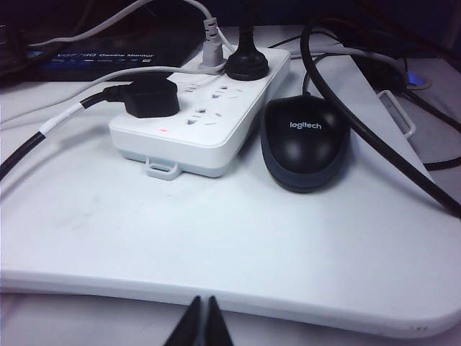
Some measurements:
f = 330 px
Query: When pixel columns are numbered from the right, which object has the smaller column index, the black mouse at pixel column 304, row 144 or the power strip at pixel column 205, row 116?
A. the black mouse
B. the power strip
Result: A
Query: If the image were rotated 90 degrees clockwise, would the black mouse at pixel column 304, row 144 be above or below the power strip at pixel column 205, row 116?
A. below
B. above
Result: A
